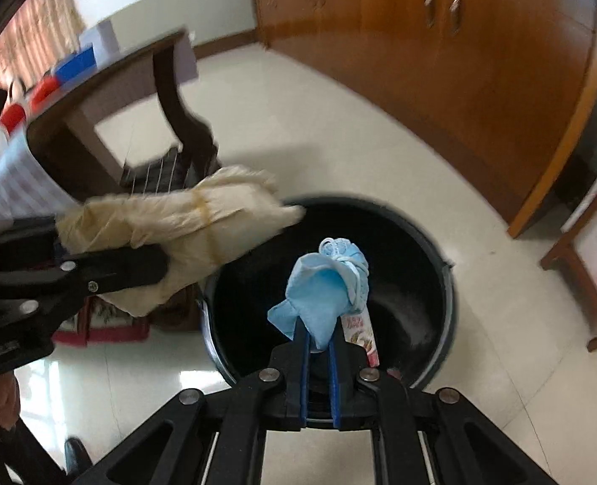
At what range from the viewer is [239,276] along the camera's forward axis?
29.3 centimetres

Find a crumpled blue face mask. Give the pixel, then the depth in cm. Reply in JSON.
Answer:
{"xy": [325, 290], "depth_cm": 10.8}

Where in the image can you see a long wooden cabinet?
(459, 51)

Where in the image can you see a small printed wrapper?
[363,337]

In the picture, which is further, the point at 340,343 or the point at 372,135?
the point at 372,135

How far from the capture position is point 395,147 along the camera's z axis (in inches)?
28.59

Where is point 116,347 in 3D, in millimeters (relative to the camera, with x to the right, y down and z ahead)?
(-430, 233, 456)

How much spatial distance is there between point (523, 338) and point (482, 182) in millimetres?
412

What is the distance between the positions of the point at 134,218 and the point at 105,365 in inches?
23.69

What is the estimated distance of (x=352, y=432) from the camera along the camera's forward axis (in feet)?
1.07

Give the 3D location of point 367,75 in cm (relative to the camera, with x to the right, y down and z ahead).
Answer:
(25.2, -64.9, 82.3)

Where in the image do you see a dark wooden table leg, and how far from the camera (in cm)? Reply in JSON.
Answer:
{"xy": [171, 107], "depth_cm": 52.3}

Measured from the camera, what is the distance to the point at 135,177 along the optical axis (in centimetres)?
58.3

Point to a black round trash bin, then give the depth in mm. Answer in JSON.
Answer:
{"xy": [418, 270], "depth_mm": 261}

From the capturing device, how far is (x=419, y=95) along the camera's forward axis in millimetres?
629

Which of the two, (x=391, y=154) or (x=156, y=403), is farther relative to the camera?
(x=391, y=154)

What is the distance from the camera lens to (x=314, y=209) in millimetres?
296

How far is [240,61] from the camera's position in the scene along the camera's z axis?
1.63 meters

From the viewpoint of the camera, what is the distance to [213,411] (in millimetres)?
63

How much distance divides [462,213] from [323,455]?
0.61 meters

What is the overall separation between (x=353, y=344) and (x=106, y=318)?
0.51m

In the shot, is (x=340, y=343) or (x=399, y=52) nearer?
(x=340, y=343)
